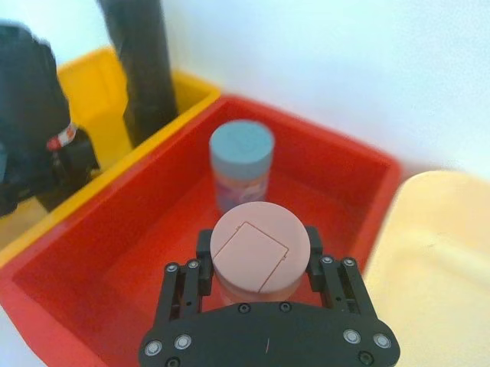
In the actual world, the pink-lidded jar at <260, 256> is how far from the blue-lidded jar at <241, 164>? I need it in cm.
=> 8.5 cm.
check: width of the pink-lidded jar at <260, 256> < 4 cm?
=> No.
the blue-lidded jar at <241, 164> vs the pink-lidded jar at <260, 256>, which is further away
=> The blue-lidded jar.
